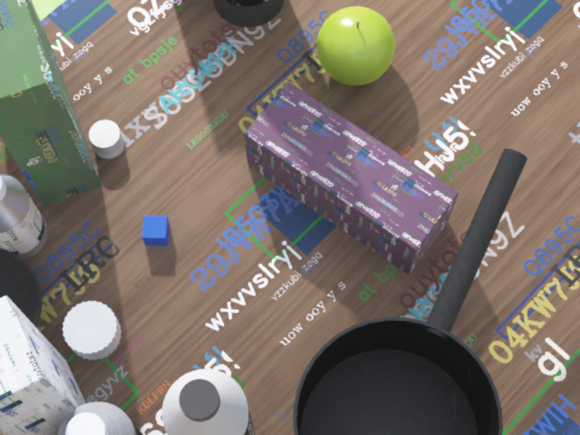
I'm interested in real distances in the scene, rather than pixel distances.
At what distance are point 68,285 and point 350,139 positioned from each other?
11.80 inches

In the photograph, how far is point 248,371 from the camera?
3.150 ft

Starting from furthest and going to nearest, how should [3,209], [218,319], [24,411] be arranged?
1. [218,319]
2. [3,209]
3. [24,411]

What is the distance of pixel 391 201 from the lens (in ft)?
3.084

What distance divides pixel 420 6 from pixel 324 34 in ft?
0.446

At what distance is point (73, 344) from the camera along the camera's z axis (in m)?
0.944

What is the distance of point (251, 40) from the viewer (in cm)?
108.4

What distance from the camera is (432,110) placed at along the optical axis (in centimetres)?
105.4

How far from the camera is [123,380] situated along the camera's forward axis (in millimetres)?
958

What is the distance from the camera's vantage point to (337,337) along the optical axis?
34.37 inches

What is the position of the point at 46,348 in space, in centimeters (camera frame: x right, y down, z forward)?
(-19.9, 10.7, 85.6)

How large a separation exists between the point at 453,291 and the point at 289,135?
21.2 cm

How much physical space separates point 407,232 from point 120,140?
11.79 inches

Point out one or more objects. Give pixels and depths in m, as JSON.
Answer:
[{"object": "cube", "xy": [156, 230], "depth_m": 0.986}, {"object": "bottle", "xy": [206, 406], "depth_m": 0.779}]

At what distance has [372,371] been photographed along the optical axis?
0.955 m

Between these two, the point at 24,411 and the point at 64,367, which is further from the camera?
the point at 64,367

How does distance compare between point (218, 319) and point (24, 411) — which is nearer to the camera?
point (24, 411)

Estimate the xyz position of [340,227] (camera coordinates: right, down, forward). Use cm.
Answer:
(4.8, 0.9, 100.5)
